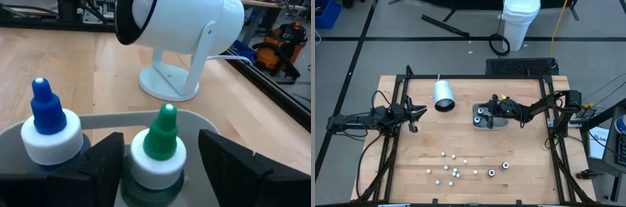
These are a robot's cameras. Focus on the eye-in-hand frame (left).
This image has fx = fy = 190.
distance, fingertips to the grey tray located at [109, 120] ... 4 centimeters
